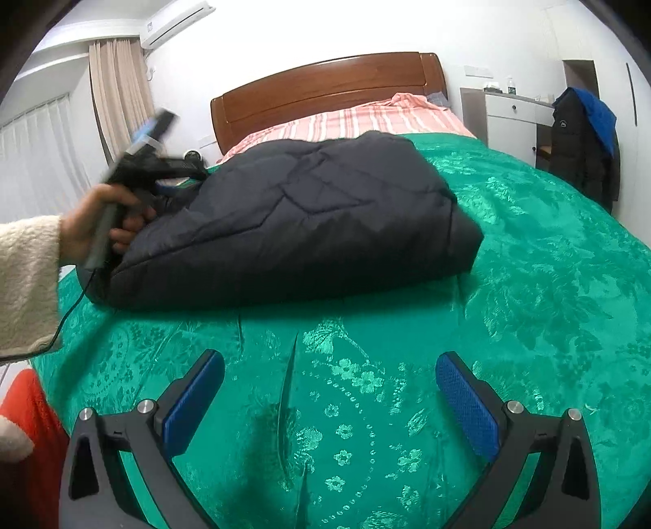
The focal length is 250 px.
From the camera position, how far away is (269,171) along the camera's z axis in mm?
186

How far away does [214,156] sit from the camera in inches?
79.52

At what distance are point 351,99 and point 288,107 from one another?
19.20 inches

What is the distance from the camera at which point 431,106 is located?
1.237 metres

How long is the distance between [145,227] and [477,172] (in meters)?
0.509

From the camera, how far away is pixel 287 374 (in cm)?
15.3

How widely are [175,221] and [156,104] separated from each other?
9.479ft

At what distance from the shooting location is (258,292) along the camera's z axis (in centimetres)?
18.6

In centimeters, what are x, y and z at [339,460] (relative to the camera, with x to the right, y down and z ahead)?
(0.6, 9.4, 10.7)

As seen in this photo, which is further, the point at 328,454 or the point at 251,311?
the point at 251,311

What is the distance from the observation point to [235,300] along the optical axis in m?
0.194

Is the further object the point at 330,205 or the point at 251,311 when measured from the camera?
the point at 251,311

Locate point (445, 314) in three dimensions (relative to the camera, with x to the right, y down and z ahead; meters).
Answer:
(0.083, 0.024, 0.165)

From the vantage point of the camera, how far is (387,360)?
0.149m

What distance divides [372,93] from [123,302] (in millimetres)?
1886

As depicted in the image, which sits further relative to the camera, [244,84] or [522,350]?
[244,84]

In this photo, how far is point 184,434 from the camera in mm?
65

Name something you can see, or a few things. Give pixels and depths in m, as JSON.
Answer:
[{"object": "green bedspread", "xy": [529, 305], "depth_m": 0.151}, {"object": "dark jacket", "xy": [293, 220], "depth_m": 0.158}]
